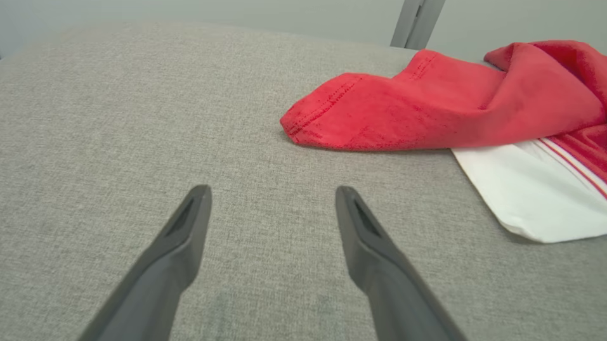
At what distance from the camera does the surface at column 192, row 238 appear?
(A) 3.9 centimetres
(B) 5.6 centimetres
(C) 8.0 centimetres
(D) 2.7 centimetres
C
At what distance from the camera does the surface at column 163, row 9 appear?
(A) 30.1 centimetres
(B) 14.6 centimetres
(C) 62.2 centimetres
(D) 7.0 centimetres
C
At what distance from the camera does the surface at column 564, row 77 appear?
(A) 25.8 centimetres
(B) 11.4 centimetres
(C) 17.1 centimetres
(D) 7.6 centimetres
A
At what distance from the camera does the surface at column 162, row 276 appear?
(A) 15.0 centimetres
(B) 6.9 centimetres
B
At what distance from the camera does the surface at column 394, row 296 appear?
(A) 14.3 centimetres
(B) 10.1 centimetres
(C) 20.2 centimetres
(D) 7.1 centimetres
D
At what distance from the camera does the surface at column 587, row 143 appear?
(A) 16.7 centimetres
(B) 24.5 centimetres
B
